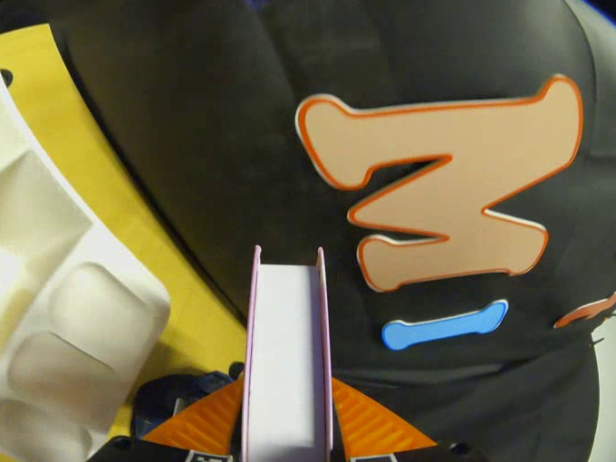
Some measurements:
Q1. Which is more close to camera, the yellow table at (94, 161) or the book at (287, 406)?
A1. book

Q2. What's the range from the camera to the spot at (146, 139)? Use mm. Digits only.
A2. 294

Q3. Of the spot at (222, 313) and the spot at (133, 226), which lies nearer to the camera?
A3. spot at (133, 226)

